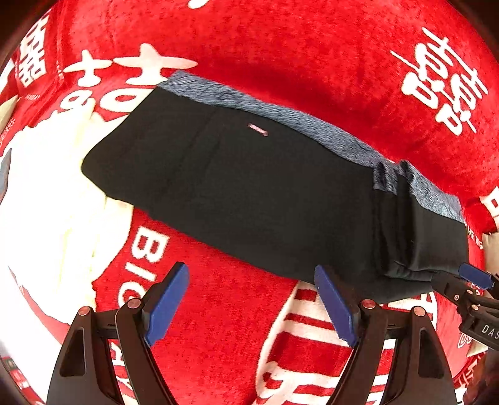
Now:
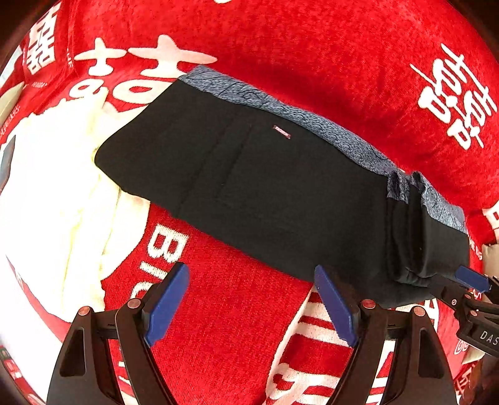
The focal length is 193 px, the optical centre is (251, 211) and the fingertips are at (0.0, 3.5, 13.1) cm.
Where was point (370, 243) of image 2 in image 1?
[357, 237]
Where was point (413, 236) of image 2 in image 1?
[404, 228]
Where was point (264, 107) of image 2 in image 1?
[240, 106]
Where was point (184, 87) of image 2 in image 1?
[162, 93]
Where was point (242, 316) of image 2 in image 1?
[224, 314]
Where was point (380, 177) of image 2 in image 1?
[366, 169]
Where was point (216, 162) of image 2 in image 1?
[192, 164]
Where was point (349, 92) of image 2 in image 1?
[329, 85]
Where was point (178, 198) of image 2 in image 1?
[157, 200]
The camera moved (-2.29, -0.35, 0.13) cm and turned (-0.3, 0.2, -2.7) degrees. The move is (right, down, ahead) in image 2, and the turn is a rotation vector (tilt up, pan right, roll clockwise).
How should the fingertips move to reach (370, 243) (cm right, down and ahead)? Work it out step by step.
Match in image 1: (357, 237)
Lens distortion: too large to triangulate
Depth by eye ~ 18.9 cm
Right of the camera ~ 13.8 cm
Down from the camera ~ 3.7 cm
From the fingertips = (right, down, depth) - fingertips = (13.8, 3.7, 18.9) - (0.0, 3.5, 13.1) = (13.8, 0.2, 5.8) cm
Between the fingers? no
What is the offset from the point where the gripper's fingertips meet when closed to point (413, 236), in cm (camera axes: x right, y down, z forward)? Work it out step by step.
Match in image 1: (404, 228)
Lens distortion: too large to triangulate
Depth by eye ~ 16.6 cm
Right of the camera ~ 19.3 cm
Down from the camera ~ 3.0 cm
From the fingertips = (right, down, depth) - fingertips = (19.3, 3.0, 16.6) - (0.0, 3.5, 13.1) = (19.3, -0.5, 3.5) cm
Between the fingers? no
